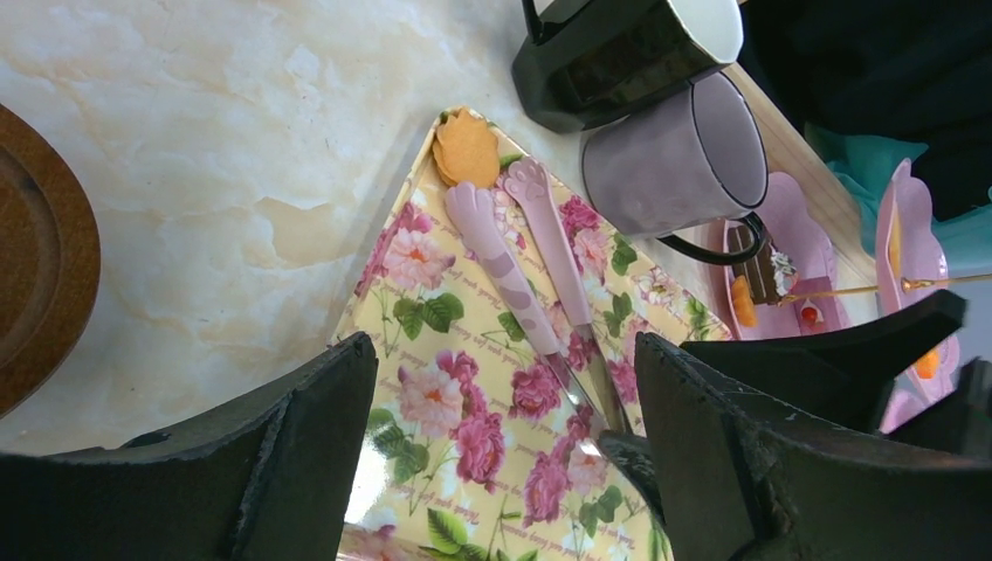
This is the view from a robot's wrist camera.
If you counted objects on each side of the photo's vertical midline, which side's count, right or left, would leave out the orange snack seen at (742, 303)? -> Left
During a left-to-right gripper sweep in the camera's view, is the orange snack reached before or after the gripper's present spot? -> After
